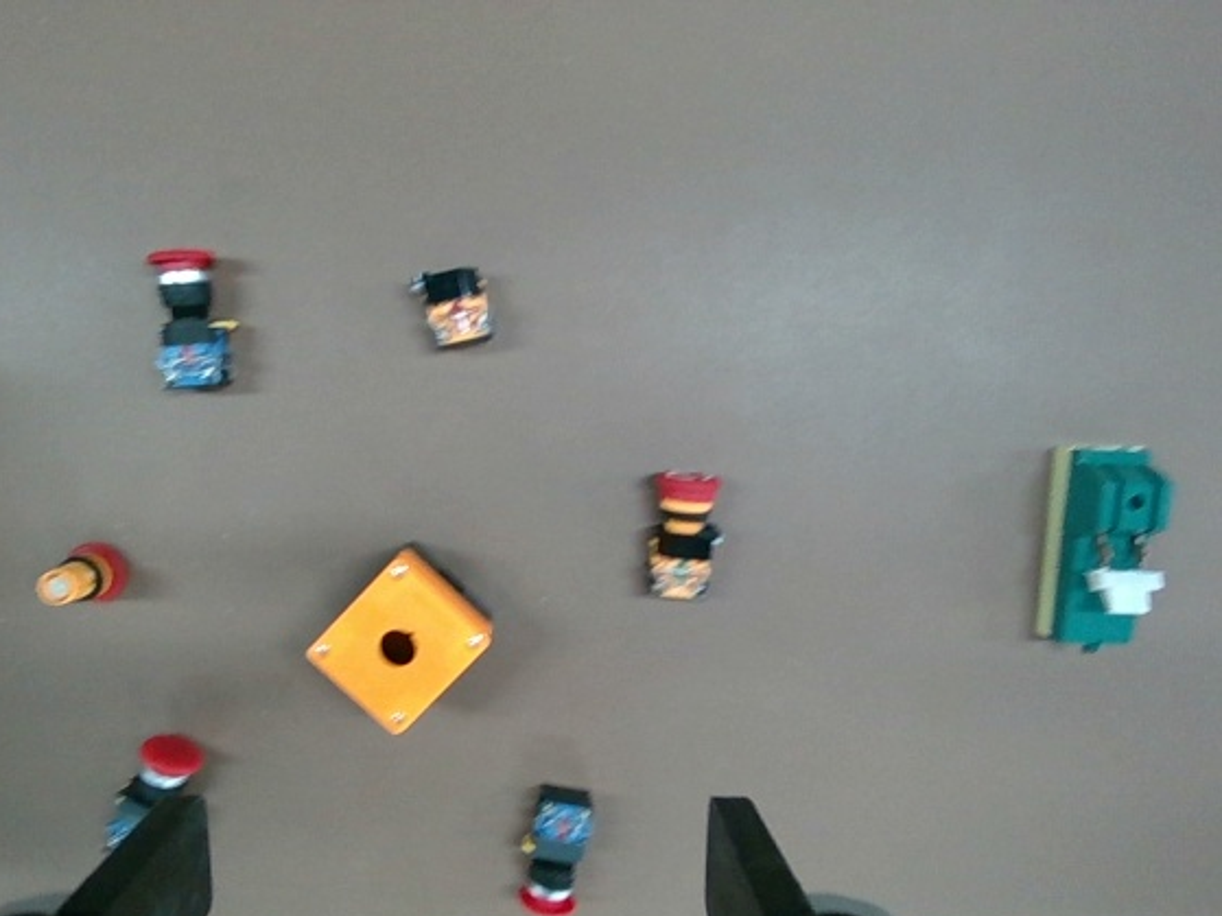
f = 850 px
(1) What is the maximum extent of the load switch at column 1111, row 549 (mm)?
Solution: approx. 125 mm
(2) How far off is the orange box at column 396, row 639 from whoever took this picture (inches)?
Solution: approx. 19.1 in
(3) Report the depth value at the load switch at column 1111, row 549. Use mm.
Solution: approx. 495 mm
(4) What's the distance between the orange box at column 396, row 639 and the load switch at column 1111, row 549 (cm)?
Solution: approx. 42.2 cm
